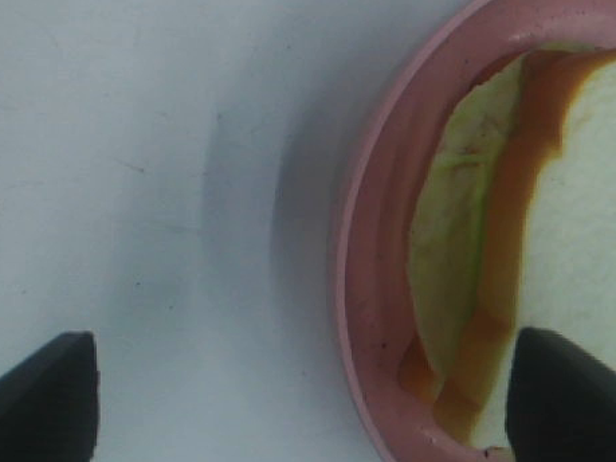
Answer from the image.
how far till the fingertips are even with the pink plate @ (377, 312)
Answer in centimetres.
10.2cm
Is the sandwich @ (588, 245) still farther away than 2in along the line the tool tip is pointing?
yes
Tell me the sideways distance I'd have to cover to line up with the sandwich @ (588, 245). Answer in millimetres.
right: 89mm
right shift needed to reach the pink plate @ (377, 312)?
yes
